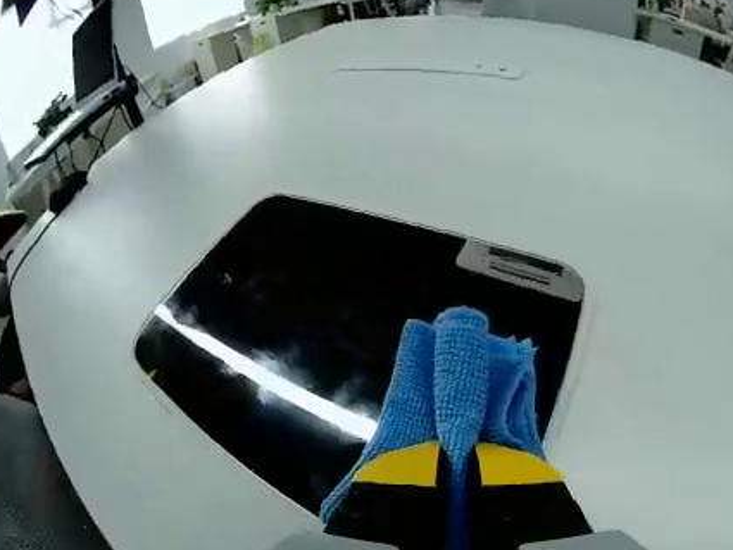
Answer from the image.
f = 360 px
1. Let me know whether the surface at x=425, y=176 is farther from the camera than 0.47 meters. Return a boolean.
false
